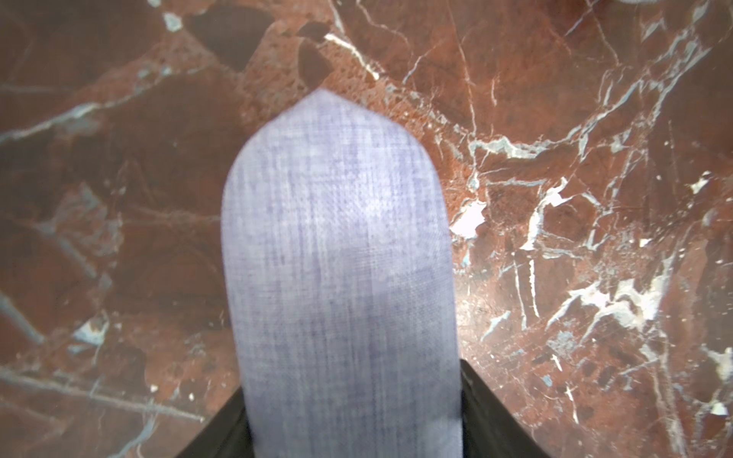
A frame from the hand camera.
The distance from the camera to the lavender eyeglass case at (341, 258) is 6.4 centimeters.
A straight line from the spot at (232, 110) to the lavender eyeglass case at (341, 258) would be 8.3 centimeters long.
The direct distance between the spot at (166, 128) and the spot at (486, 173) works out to 14.5 centimeters.
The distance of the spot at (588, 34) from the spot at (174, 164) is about 20.7 centimeters.
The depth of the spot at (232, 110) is 10.6 centimeters.
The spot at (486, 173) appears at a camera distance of 13.1 centimeters.
